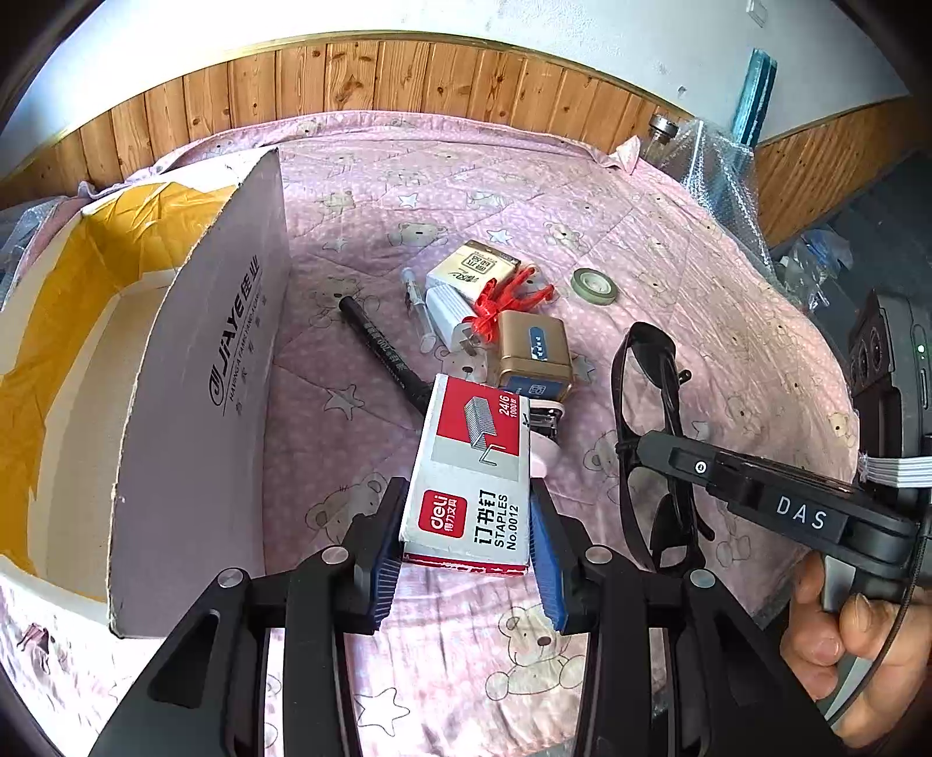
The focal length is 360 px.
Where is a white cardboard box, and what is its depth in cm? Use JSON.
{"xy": [467, 508], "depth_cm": 10.0}
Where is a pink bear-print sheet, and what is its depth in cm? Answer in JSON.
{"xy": [467, 671], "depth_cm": 14.2}
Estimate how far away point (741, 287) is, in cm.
44.9
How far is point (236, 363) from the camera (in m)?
0.16
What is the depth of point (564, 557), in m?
0.08
